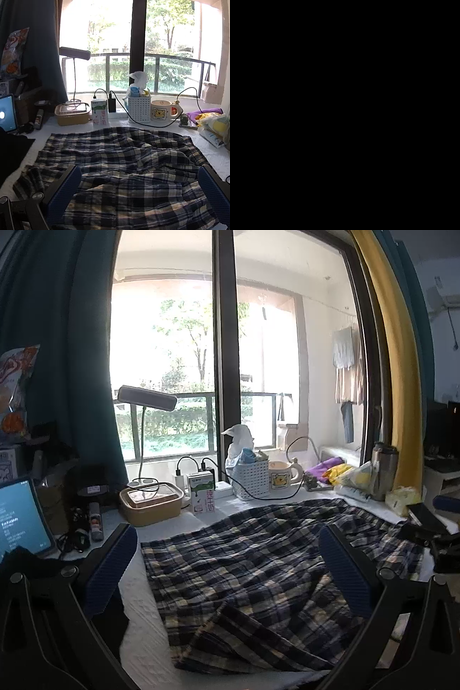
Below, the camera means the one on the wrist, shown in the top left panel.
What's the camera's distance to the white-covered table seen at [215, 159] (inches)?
12.8
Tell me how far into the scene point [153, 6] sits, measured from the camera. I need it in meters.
1.669
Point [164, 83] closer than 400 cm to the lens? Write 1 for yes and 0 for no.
1
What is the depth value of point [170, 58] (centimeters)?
191.5
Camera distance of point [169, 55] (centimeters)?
191.2
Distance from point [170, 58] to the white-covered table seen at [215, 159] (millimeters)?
1963
